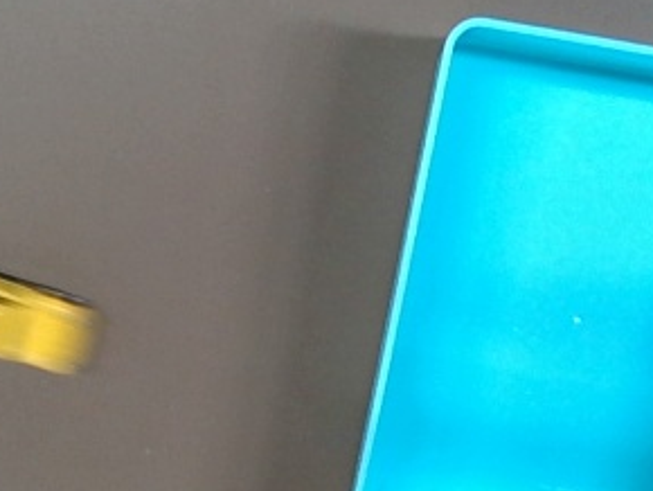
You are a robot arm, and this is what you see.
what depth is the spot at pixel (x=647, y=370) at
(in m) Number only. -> 0.536
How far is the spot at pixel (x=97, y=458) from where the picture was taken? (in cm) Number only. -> 56.1
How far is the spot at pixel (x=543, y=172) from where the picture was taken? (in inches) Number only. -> 20.2
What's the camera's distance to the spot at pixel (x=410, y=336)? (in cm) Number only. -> 53.6
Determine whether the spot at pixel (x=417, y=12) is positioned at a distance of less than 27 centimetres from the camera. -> no
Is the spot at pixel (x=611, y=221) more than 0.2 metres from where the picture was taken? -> yes
